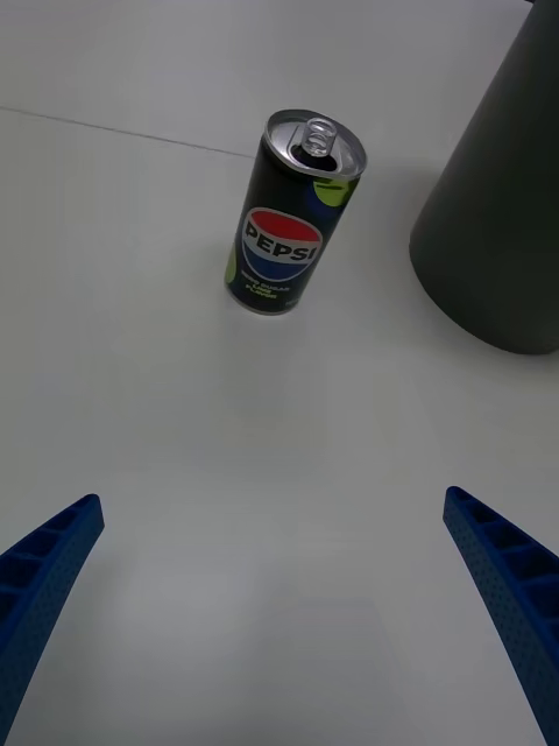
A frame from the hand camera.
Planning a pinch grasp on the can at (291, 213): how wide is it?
5.1cm
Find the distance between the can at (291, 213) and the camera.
22.7cm
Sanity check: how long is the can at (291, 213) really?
11.6cm
